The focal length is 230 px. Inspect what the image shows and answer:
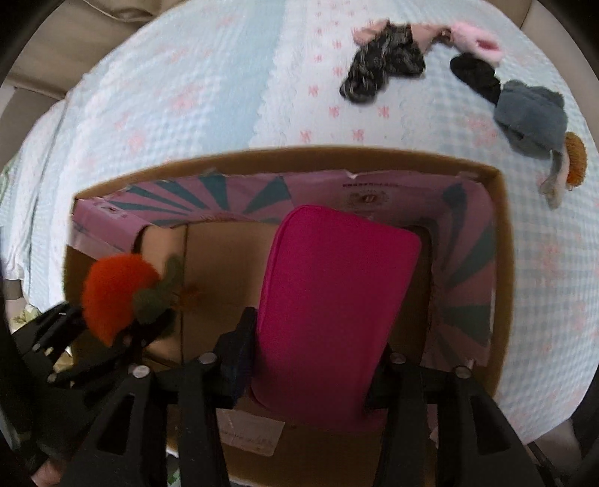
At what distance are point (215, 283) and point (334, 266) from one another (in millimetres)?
139

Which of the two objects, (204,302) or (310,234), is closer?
(310,234)

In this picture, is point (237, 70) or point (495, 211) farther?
point (237, 70)

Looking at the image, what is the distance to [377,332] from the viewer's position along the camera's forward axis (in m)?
0.080

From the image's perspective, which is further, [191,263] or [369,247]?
[191,263]

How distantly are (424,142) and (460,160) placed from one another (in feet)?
0.380

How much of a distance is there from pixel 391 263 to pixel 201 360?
8.0cm

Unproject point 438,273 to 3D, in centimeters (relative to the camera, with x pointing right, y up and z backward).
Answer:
(9.7, -1.4, -14.0)

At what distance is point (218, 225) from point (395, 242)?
0.156 m

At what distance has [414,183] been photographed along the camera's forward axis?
0.093m

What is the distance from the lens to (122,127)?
25.2 cm

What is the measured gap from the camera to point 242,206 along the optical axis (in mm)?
146

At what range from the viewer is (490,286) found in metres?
0.074

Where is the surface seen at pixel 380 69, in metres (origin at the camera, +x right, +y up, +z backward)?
(0.076, 0.173, -0.155)

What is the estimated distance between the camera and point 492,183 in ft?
0.232

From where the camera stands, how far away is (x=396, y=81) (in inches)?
6.60

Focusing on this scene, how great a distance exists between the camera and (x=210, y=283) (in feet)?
0.633

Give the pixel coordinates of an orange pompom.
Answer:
(577, 157)
